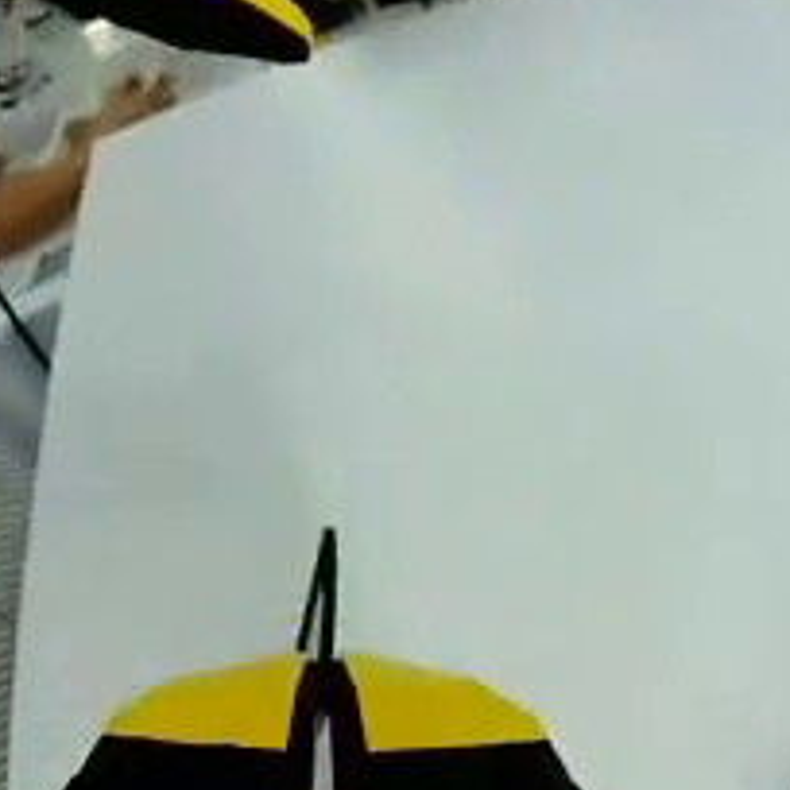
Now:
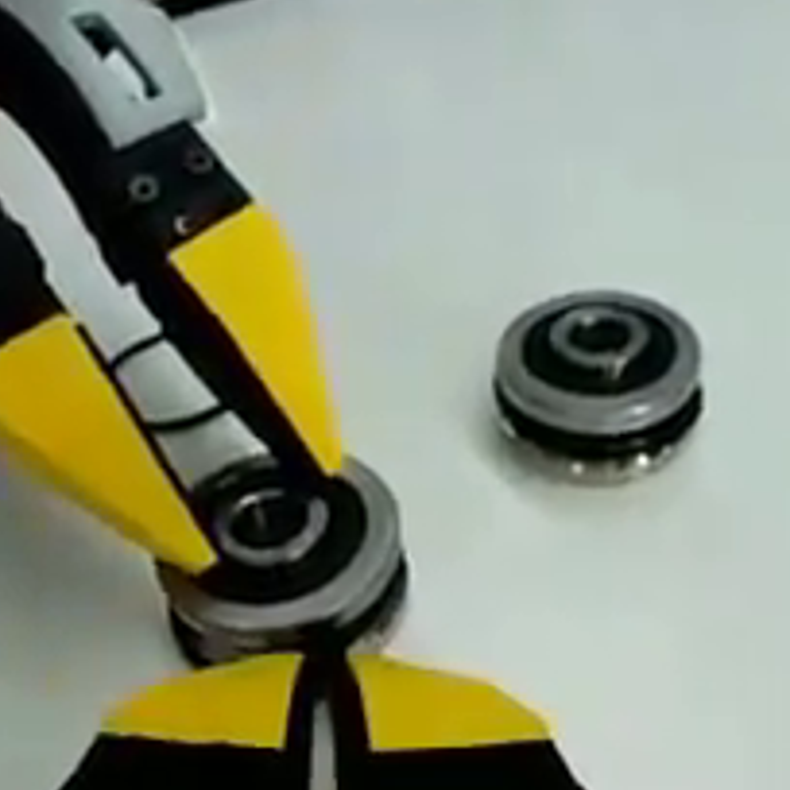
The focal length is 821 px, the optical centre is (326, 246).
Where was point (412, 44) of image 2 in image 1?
[656, 93]
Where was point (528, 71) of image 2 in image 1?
out of view
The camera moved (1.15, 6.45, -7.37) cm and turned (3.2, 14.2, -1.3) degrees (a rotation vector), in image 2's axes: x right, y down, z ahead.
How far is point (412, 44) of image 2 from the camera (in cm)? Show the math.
Match in image 1: (656, 93)
Lens distortion: too large to triangulate
Depth by eye ~ 43.0 cm
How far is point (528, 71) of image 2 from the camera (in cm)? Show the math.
Match in image 1: out of view, so can't triangulate
Depth by eye ~ 36.5 cm
